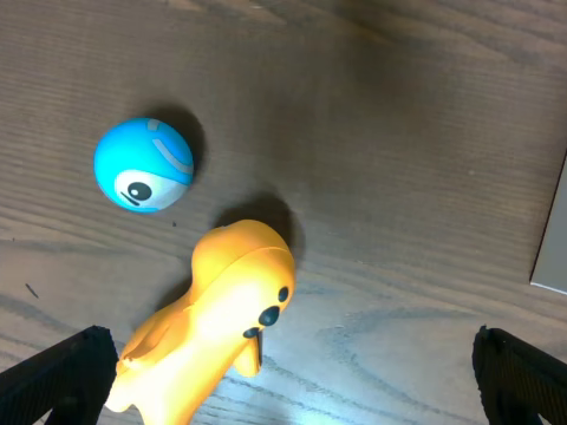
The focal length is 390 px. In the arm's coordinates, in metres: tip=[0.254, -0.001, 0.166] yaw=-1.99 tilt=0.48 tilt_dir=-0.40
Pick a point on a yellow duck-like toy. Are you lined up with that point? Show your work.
Yellow duck-like toy: pixel (196, 338)
Going straight down, the gripper lands at: (290, 278)
Error right in the image ≈ -0.050 m
Error up in the image ≈ -0.032 m
Image right, in the arm's axes = (cos(yaw), sin(yaw)) = (cos(-1.99), sin(-1.99)) = (-0.407, -0.913)
Image up, in the arm's axes = (-sin(yaw), cos(yaw)) = (0.913, -0.407)
Move = error right × image right + error up × image up = -0.050 × (-0.407, -0.913) + (-0.032) × (0.913, -0.407) = (-0.009, 0.059) m
Goal = tip + move = (0.254, -0.001) + (-0.009, 0.059) = (0.245, 0.058) m
Distance to move = √((-0.009)² + 0.059²) = 0.060 m
Lined up (within 0.02 m)? 0.060 ≥ 0.02, so no
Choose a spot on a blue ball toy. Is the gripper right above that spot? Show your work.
Blue ball toy: pixel (143, 155)
Going straight down, the gripper lands at: (290, 278)
Error right in the image ≈ -0.084 m
Error up in the image ≈ 0.069 m
Image right, in the arm's axes = (cos(yaw), sin(yaw)) = (cos(-1.99), sin(-1.99)) = (-0.407, -0.913)
Image up, in the arm's axes = (-sin(yaw), cos(yaw)) = (0.913, -0.407)
Move = error right × image right + error up × image up = -0.084 × (-0.407, -0.913) + 0.069 × (0.913, -0.407) = (0.097, 0.049) m
Goal = tip + move = (0.254, -0.001) + (0.097, 0.049) = (0.351, 0.048) m
Distance to move = √(0.097² + 0.049²) = 0.109 m
Lined up (within 0.02 m)? 0.109 ≥ 0.02, so no
